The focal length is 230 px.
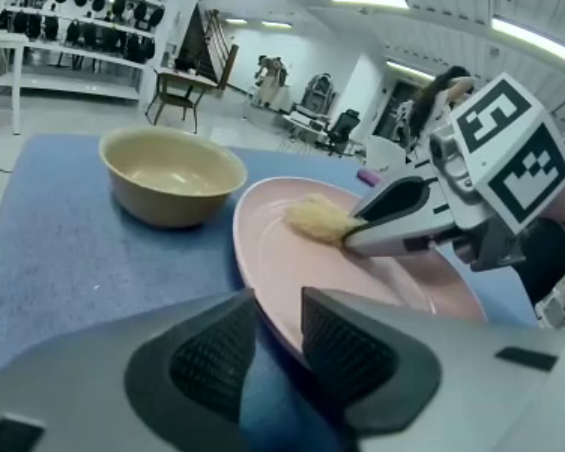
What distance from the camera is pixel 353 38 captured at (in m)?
3.288

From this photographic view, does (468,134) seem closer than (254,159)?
Yes

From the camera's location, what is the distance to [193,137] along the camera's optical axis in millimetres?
205

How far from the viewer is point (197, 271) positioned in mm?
150

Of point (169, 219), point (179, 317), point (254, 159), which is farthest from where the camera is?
point (254, 159)

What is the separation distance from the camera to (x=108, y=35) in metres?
1.626

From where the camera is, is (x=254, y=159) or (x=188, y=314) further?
(x=254, y=159)

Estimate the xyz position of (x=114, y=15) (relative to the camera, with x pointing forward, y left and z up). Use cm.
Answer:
(147.7, 192.8, 227.2)

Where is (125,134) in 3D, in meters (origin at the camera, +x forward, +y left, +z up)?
(0.155, 0.133, 0.072)

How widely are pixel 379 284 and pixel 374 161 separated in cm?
78.9

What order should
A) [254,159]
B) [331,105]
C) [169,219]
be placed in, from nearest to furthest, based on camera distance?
[169,219], [254,159], [331,105]

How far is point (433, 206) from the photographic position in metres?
0.163

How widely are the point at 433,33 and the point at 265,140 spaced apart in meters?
3.137

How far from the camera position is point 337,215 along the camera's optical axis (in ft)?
0.721

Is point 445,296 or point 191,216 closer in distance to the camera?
point 191,216

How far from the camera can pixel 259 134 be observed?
3.544m

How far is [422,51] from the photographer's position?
9.620 feet

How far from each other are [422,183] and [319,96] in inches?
166.92

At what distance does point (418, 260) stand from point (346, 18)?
15.233ft

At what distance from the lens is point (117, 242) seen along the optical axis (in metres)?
0.134

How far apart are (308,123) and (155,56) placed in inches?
90.42

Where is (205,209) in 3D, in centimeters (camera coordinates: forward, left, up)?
(15.5, 5.4, 1.1)

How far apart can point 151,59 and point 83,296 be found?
3.351 meters
